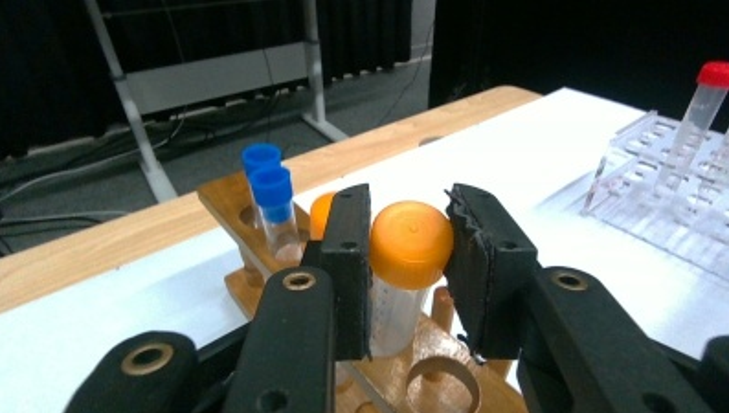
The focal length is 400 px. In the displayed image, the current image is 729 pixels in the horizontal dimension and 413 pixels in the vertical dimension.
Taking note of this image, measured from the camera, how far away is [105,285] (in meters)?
0.280

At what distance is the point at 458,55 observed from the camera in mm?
1454

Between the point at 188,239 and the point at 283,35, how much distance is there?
1883 mm

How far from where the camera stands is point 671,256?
0.965 feet

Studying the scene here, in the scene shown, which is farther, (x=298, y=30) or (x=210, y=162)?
(x=298, y=30)

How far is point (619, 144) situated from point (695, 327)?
134mm

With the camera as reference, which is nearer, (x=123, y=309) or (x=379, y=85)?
(x=123, y=309)

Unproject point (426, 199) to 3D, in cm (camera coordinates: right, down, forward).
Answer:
(5.7, -0.7, 35.9)

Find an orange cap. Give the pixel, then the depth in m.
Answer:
(408,245), 0.087 m

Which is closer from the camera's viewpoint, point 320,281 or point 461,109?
point 320,281

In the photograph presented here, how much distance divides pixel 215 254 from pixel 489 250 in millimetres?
268

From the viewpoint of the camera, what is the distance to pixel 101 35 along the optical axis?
1.256 m

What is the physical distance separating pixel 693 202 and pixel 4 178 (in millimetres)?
2058

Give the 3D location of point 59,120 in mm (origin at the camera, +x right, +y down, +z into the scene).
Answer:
(-1302, -369, 1719)

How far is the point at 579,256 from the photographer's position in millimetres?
296

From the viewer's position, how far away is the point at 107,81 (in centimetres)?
178.8

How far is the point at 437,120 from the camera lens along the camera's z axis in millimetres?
543

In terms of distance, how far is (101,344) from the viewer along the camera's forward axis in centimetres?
24.2
